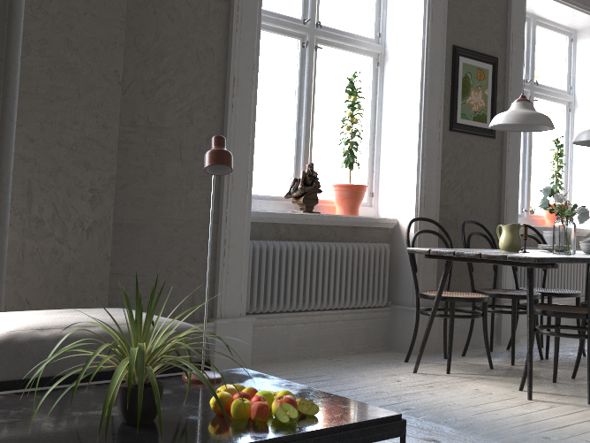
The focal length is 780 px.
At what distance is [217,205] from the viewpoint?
4.29 meters

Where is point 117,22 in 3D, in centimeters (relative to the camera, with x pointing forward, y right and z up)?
(369, -83, 93)

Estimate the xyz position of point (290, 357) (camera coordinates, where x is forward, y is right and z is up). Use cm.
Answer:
(488, -3, -83)

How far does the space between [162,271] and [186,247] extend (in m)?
0.18

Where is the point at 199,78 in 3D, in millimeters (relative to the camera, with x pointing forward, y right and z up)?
(4193, -510, 765)

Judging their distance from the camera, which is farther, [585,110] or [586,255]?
[585,110]

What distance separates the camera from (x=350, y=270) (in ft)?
16.6

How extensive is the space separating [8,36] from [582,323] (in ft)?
11.3

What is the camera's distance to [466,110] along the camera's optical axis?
5564 millimetres

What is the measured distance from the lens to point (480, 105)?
5665mm

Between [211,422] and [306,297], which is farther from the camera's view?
[306,297]

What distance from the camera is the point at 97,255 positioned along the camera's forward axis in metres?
3.67

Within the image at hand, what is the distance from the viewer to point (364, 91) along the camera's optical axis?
10331mm

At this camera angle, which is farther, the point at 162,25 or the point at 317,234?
the point at 317,234

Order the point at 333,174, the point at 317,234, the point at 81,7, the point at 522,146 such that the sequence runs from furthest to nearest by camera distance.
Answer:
the point at 333,174 → the point at 522,146 → the point at 317,234 → the point at 81,7

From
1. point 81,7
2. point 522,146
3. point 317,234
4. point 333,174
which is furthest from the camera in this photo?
point 333,174

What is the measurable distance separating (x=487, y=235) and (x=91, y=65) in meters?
3.29

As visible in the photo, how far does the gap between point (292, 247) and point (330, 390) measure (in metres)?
1.05

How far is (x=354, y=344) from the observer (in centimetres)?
523

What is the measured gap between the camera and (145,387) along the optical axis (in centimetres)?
215

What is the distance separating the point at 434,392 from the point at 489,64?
107 inches

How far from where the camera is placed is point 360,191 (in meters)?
5.15

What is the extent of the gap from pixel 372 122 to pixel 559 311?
2071 millimetres
